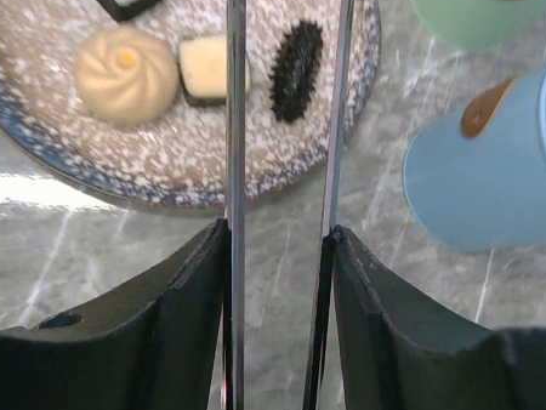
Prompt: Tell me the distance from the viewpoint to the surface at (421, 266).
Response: ~342 millimeters

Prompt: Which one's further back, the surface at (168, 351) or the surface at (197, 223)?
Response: The surface at (197, 223)

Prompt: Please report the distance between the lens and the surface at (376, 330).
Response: ~73 millimeters

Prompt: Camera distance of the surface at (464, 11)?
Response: ~336 millimeters

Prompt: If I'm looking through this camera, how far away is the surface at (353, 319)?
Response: ~93 millimeters

